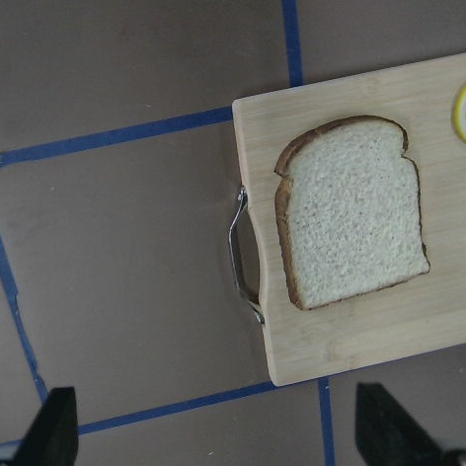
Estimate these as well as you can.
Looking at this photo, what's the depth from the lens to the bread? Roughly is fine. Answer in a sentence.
It's about 33 centimetres away.
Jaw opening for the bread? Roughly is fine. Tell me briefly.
Close to 11 centimetres.
